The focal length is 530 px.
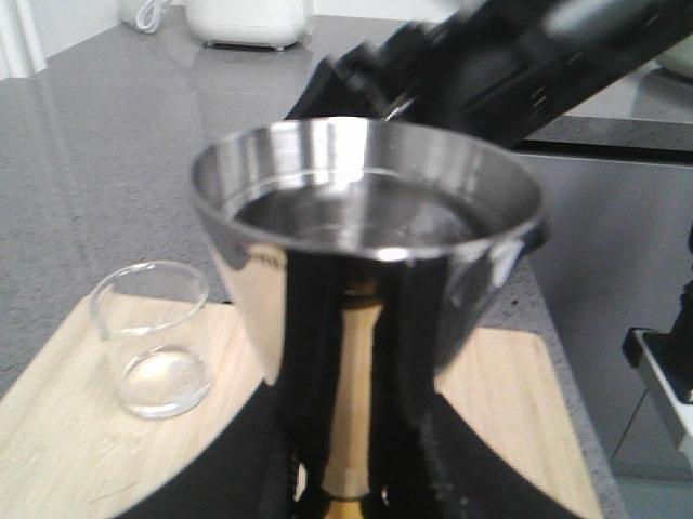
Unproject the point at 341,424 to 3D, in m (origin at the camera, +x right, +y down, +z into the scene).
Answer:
(-0.001, 0.026, 0.074)

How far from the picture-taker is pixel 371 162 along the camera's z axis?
104 mm

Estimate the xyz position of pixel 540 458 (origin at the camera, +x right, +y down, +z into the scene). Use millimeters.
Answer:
(89, 102, 248)

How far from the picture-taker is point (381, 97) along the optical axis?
25.9 centimetres

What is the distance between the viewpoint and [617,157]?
2.510ft

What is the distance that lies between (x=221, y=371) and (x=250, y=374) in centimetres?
1.6

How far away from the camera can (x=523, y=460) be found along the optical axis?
0.25m

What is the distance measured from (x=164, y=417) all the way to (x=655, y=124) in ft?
2.39

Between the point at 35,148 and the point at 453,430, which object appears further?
the point at 35,148

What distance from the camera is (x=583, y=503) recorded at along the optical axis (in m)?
0.23

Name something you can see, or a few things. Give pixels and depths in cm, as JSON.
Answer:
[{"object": "jigger", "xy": [363, 271], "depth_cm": 5.6}]

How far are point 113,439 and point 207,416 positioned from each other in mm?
42

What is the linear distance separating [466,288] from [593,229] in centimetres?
83.5

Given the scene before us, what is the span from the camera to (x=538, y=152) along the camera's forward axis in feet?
2.52

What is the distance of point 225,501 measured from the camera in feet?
0.20

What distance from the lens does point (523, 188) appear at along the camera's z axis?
8.5 cm
